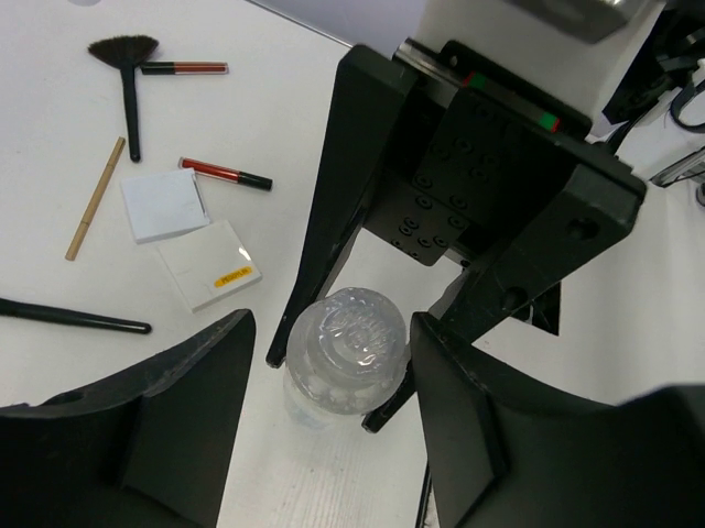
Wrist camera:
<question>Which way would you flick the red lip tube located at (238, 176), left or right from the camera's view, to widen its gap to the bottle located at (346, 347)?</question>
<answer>left</answer>
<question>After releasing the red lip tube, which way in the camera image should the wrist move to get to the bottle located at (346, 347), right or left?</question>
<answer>right</answer>
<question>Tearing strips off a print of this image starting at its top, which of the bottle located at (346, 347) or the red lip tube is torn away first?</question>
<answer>the red lip tube</answer>
